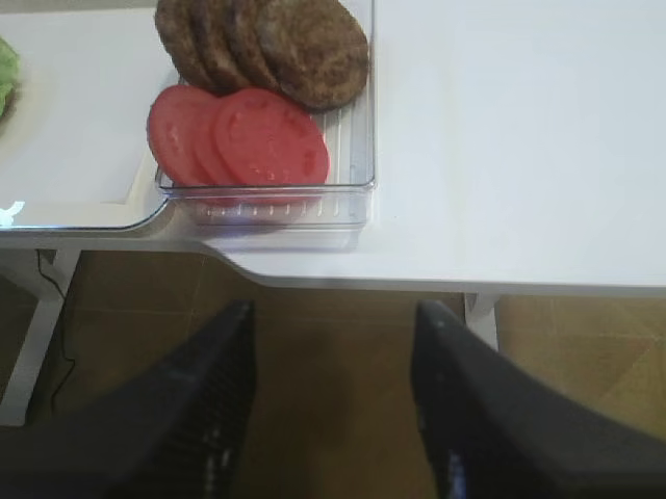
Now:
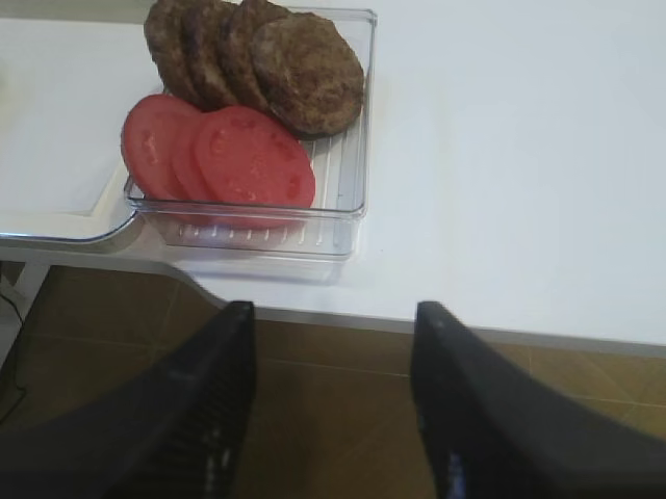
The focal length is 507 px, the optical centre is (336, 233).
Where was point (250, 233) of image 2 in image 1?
[272, 209]
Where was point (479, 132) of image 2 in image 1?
[484, 91]
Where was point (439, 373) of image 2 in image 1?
on the gripper
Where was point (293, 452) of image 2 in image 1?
[329, 401]
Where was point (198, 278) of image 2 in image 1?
[227, 253]
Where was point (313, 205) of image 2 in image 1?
[328, 179]
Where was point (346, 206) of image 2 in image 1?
[358, 178]
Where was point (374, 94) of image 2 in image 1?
[378, 60]
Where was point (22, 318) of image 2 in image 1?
[63, 294]
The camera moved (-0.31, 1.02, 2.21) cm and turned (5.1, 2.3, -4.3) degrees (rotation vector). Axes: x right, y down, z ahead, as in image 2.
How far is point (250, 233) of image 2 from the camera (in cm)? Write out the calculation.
In image 1: (272, 209)
Lens distortion: small
With the camera's turn undone = (272, 209) rotated by (-5.1, -2.3, 4.3) degrees = (252, 249)
Disparity in y = 249 − 233 = 16 px
Pixels from centre = 249 − 233 = 16 px
Depth = (focal length × move down − pixels from centre × move ahead) / disparity = (507 × 1.02 − 16 × 2.21) / 16 = (517.14 − 35.36) / 16 = 481.78 / 16 = 30.1 cm
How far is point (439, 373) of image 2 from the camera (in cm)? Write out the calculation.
In image 1: it moves with the camera, so can't triangulate
Depth ≈ 9.6 cm
